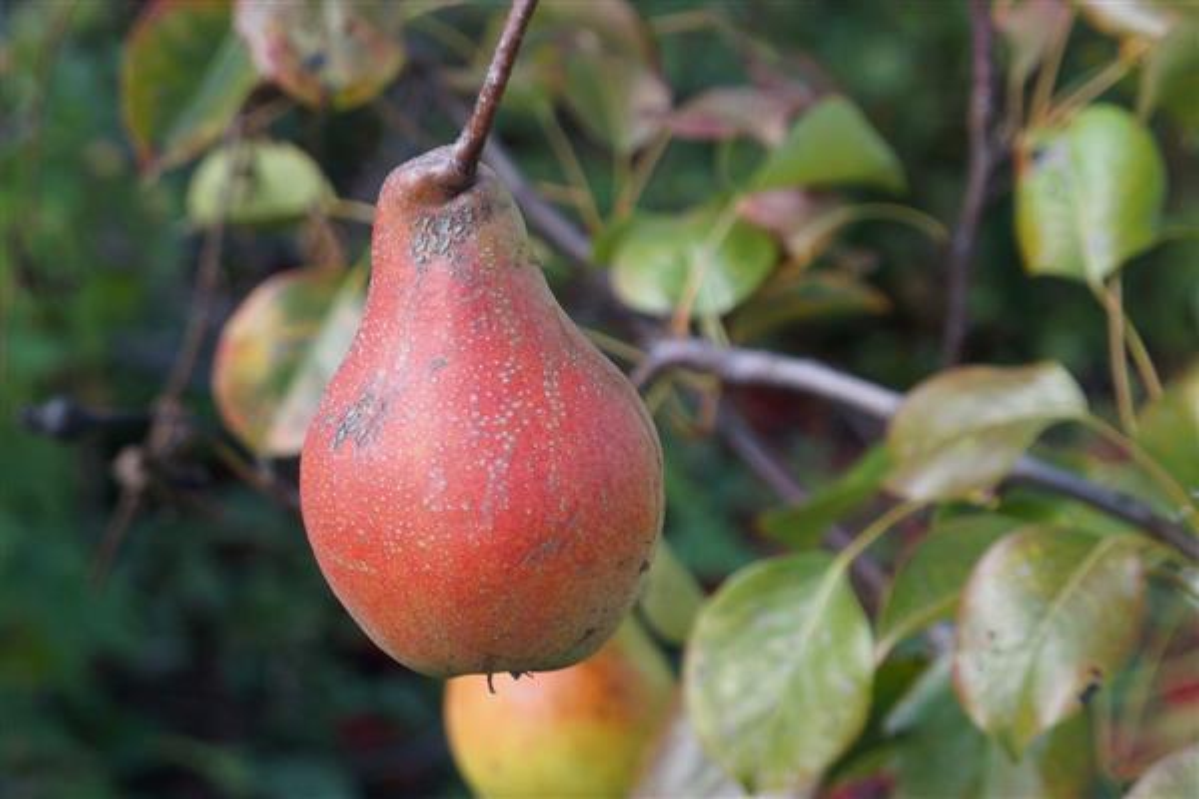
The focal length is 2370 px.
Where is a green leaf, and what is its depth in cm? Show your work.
Pixel: (780, 672)
Opposite edges: (762, 790), (798, 556)
Apparent size = √((798 − 762)² + (790 − 556)²) = 237 px
Physical size ≈ 5.3 cm
Distance = focal length × physical size / apparent size = 2370 × 5.3 / 237 = 53.0 cm
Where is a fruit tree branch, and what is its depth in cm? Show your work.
Pixel: (824, 380)
Opposite edges: (488, 158), (1196, 554)
Apparent size = √((1196 − 488)² + (554 − 158)²) = 811 px
Physical size ≈ 18.7 cm
Distance = focal length × physical size / apparent size = 2370 × 18.7 / 811 = 54.6 cm
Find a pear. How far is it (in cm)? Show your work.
Pixel: (476, 448)
Opposite edges: (428, 152), (512, 672)
Apparent size = √((512 − 428)² + (672 − 152)²) = 527 px
Physical size ≈ 9.3 cm
Distance = focal length × physical size / apparent size = 2370 × 9.3 / 527 = 41.8 cm
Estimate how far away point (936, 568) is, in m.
0.54
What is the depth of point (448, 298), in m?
0.43
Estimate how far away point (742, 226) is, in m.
0.63
